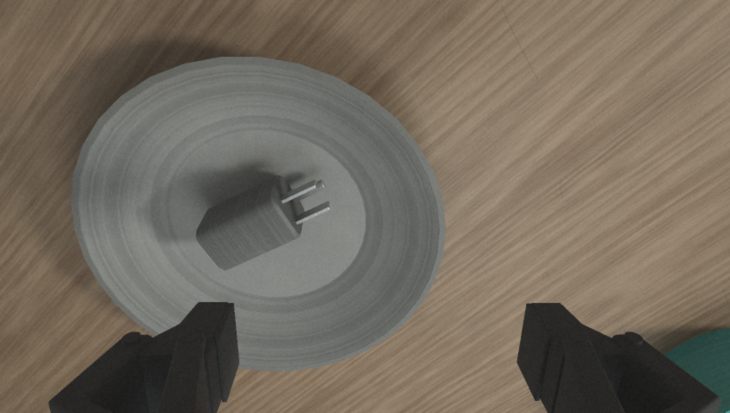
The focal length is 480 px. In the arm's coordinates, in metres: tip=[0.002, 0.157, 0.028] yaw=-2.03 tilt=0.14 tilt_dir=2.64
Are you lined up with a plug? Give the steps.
Plug: at (256, 221)
Where the gripper would land: (371, 190)
Error right in the image: about -0.052 m
Error up in the image: about -0.002 m
Image right, in the arm's axes = (cos(yaw), sin(yaw)) = (cos(-2.03), sin(-2.03)) = (-0.443, -0.896)
Image up, in the arm's axes = (-sin(yaw), cos(yaw)) = (0.896, -0.443)
Move = error right * image right + error up * image up = -0.052 * (-0.443, -0.896) + (-0.002) * (0.896, -0.443) = (0.021, 0.047) m
Goal = tip + move = (0.002, 0.157) + (0.021, 0.047) = (0.023, 0.204) m
Distance to move = sqrt(0.021^2 + 0.047^2) = 0.051 m
Lined up (within 0.02 m)? 0.051 >= 0.02, so no
